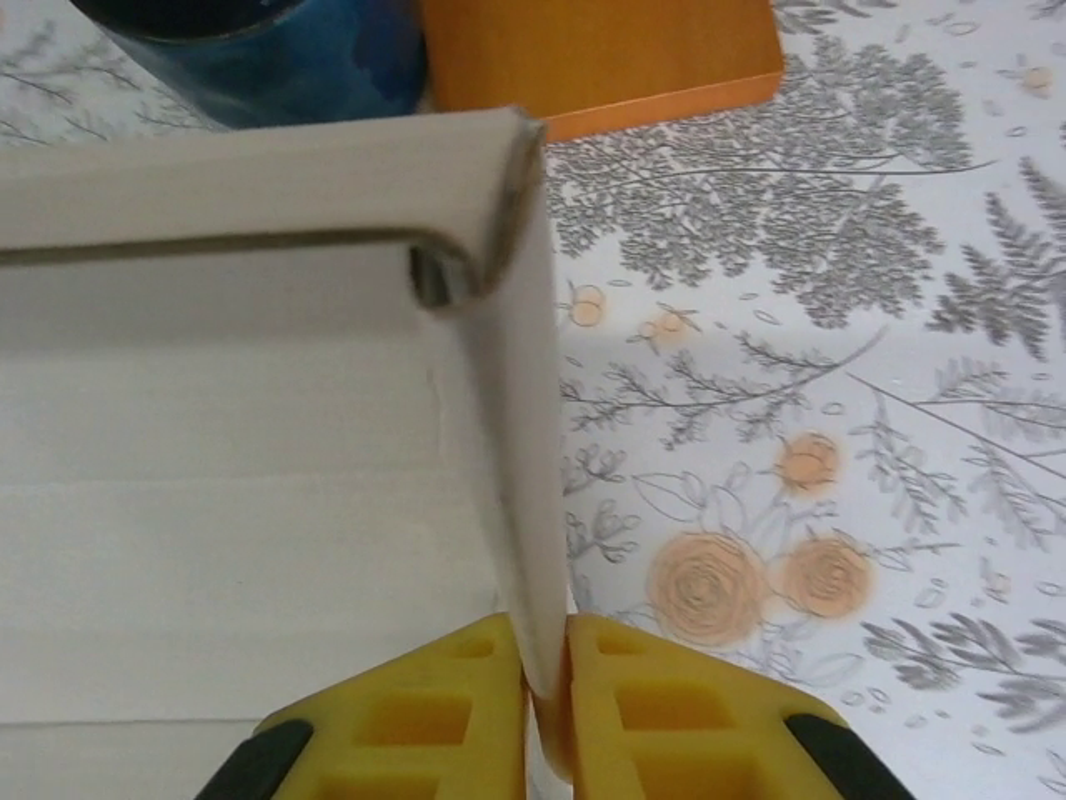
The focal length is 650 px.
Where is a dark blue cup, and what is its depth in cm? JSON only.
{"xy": [250, 59], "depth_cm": 16.6}
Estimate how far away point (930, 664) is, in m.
0.21
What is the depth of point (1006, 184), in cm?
22.9
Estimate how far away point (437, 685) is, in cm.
7.1
